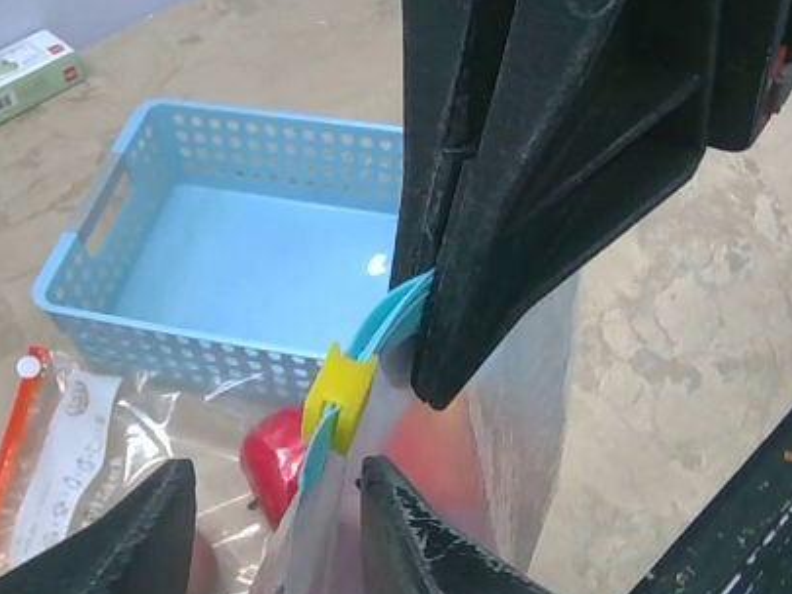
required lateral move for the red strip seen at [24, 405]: left
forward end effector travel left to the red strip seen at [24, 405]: 9.4 inches
